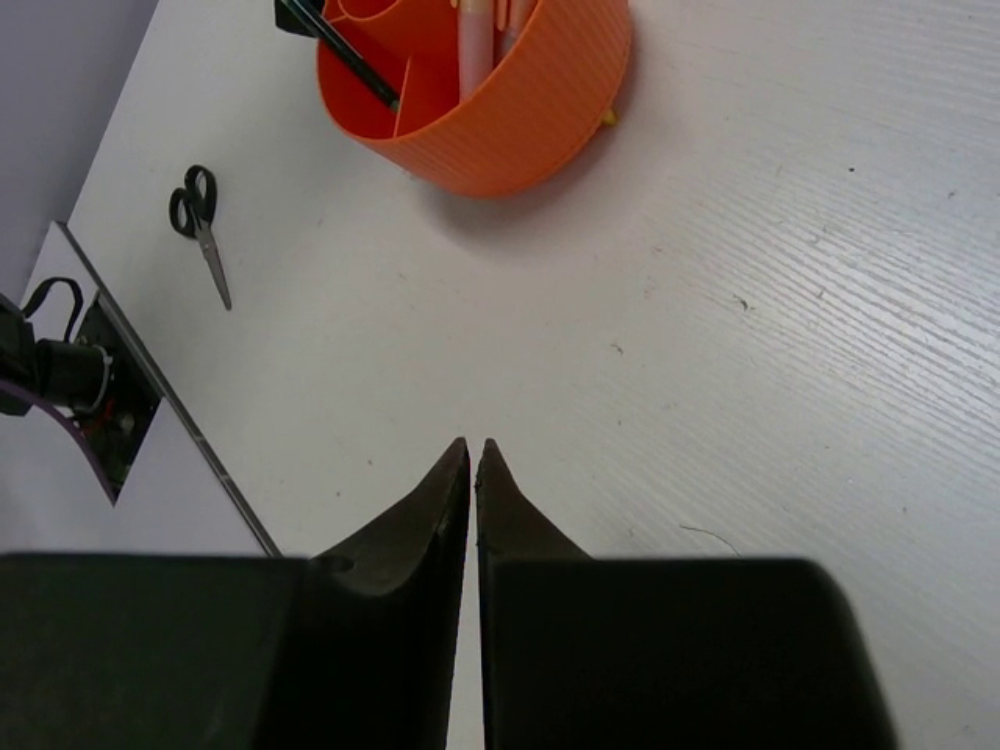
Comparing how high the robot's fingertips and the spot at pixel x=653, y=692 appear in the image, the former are higher.
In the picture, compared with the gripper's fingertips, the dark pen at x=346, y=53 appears higher.
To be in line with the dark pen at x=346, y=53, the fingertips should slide 3 inches to the left.
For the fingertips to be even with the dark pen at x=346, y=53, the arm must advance 10 inches.
